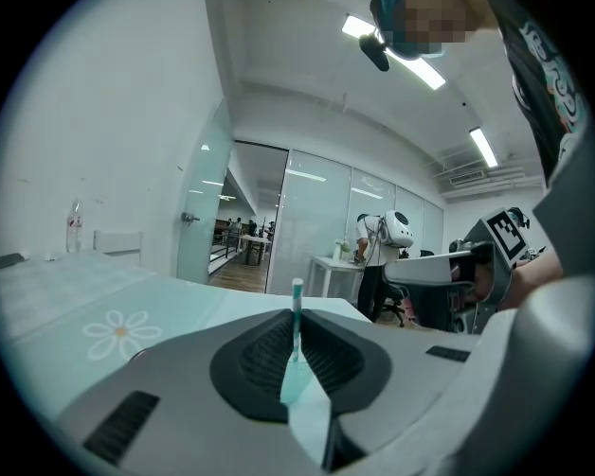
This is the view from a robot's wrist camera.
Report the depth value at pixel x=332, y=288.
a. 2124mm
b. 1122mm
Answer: a.
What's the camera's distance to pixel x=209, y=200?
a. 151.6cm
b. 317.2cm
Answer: a.
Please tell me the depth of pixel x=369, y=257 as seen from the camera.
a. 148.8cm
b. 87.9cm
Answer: a.
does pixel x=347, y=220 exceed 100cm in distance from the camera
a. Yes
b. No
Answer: a.
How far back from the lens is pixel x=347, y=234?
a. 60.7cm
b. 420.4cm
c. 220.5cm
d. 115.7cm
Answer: c.
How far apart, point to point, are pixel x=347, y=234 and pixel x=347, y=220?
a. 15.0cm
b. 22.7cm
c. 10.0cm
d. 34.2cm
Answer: b.
